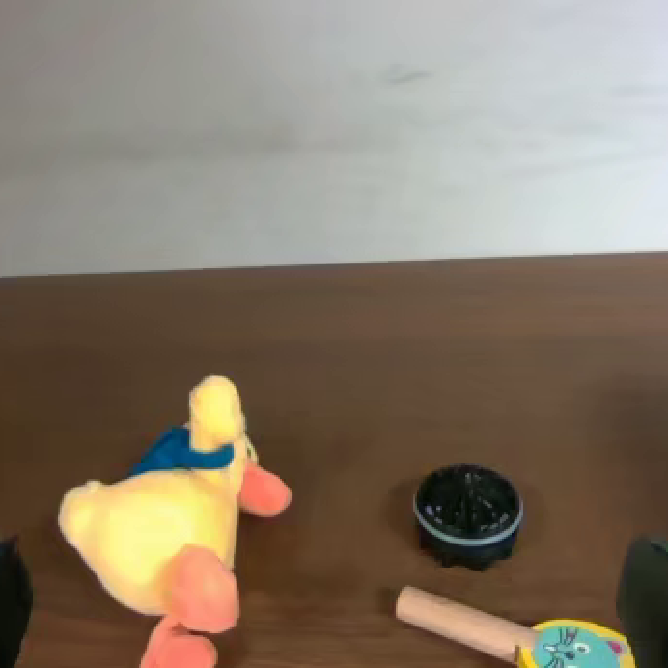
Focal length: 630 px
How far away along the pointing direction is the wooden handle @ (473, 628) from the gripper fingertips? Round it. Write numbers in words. Eleven centimetres
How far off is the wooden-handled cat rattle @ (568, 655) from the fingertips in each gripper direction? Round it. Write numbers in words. Right by nine centimetres, down by fourteen centimetres, forward by nine centimetres
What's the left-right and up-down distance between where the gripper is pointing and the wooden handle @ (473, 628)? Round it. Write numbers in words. Right by six centimetres, down by fifteen centimetres
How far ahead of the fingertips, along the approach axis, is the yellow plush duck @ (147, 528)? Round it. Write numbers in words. Thirteen centimetres
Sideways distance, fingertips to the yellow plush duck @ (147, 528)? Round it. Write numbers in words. Left by eight centimetres
